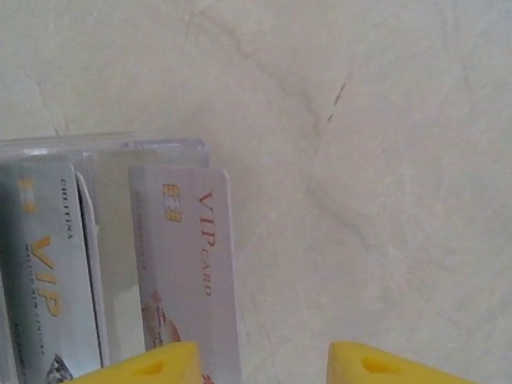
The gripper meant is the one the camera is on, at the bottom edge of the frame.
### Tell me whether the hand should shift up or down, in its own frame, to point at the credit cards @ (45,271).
down

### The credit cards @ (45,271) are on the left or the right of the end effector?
left

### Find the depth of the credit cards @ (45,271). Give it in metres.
0.154 metres

